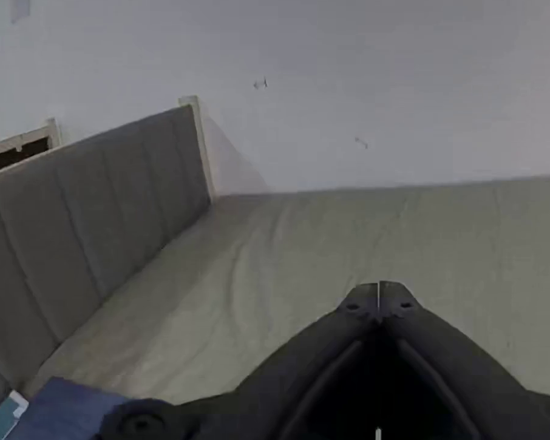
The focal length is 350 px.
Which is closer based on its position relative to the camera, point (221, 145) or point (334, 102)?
point (334, 102)

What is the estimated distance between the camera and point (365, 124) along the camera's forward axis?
1073 millimetres

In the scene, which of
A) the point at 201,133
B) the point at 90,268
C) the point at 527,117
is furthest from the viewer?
the point at 201,133

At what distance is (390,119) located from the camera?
40.93 inches

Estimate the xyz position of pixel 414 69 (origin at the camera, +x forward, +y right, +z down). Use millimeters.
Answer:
(941, 427, -469)

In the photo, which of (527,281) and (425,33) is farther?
(425,33)

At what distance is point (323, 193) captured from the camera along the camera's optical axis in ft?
3.901

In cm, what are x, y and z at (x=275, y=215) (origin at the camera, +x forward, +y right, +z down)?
(108.9, 0.0, -1.3)

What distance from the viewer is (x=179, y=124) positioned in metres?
1.108

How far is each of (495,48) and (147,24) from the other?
1.271 metres

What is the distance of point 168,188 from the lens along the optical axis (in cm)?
105.4

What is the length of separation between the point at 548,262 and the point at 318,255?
531 millimetres

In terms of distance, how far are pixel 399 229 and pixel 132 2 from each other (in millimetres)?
1292

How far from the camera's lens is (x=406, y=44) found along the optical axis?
914 millimetres

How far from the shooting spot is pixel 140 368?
585 mm

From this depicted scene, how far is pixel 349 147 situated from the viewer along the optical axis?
1.125 meters

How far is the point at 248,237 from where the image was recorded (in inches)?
38.83

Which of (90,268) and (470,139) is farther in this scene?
(470,139)

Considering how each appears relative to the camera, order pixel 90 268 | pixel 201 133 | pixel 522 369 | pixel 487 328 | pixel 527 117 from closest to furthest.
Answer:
pixel 522 369 < pixel 487 328 < pixel 90 268 < pixel 527 117 < pixel 201 133

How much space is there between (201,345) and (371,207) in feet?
2.122

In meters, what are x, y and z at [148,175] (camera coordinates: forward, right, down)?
(0.967, -0.367, -0.112)

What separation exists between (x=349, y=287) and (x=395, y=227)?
271 millimetres

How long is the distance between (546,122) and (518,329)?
822 mm
